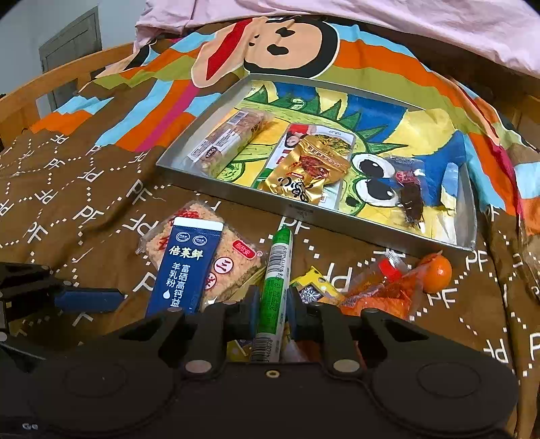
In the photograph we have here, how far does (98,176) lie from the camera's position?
262 millimetres

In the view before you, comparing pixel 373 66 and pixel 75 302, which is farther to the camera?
pixel 373 66

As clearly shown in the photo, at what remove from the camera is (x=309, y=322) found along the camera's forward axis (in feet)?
0.300

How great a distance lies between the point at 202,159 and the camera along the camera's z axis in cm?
27.1

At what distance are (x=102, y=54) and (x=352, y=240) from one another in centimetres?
81.2

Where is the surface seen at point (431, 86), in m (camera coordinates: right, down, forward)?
(0.293, -0.271, 0.338)

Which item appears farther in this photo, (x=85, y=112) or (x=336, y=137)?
(x=85, y=112)

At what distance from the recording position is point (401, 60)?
1.170 feet

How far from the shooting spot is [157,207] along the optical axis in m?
0.255

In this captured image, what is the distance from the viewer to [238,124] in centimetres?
30.0

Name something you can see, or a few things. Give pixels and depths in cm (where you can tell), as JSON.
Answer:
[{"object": "grey metal tray", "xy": [313, 216], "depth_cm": 23.0}, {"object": "small orange", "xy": [437, 273], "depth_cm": 17.2}, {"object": "pink sheet", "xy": [371, 20]}, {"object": "blue sachet", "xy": [185, 266], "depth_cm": 18.6}, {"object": "green stick", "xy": [275, 290], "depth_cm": 15.6}, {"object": "rice cracker pack", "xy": [236, 260], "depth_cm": 20.2}]

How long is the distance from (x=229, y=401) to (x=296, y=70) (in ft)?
1.590

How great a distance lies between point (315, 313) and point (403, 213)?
0.196 metres

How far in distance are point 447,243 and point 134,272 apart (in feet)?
0.891

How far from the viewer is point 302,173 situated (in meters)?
0.252

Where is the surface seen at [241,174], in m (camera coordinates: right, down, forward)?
(-0.038, -0.070, 0.294)

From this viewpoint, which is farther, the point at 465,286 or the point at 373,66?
the point at 373,66

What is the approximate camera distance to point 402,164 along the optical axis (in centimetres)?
28.2
